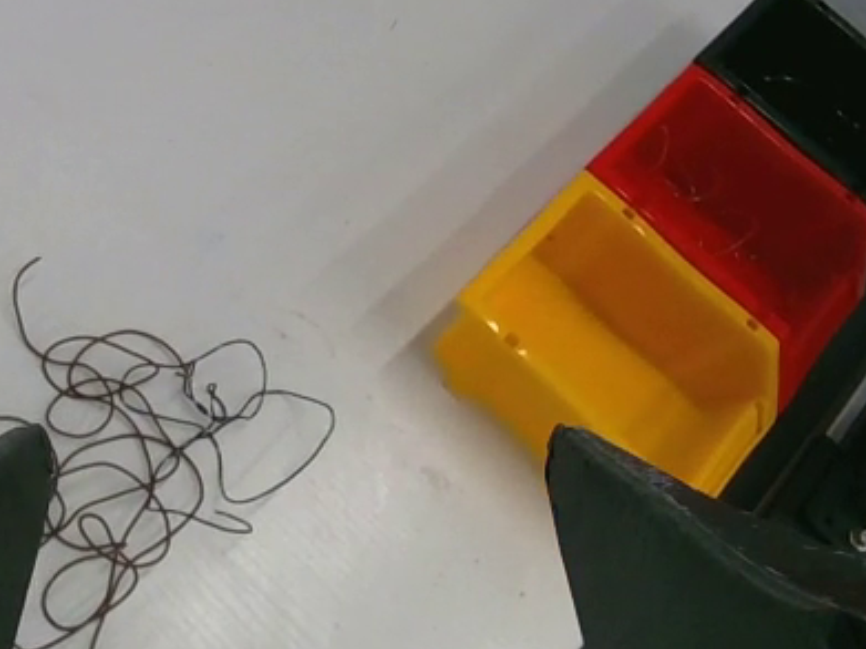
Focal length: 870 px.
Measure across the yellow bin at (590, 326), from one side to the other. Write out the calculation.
Real size ≈ 13.0 cm
Opposite edges: (534, 453), (696, 273)
Size in pixels = √((696 - 534)² + (453 - 273)²) = 242 px
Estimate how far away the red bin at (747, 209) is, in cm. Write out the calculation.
Real size ≈ 17.8 cm
Opposite edges: (658, 98), (839, 325)
Size in pixels = √((839 - 658)² + (325 - 98)²) = 290 px
Depth = focal length × real size / size in pixels = 870 × 17.8 / 290 = 53.4 cm
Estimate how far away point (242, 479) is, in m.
0.46
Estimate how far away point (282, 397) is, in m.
0.48
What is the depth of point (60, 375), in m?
0.46
